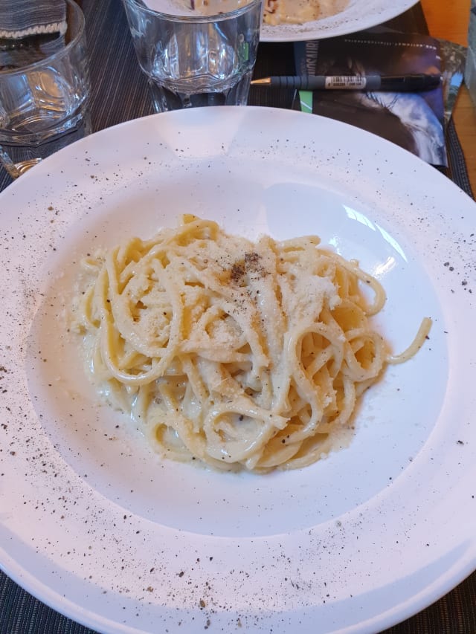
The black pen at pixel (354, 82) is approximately 10 mm in width.
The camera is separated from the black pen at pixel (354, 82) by 527 mm.
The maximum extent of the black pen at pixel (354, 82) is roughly 140 mm.
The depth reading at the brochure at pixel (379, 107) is 522 mm.
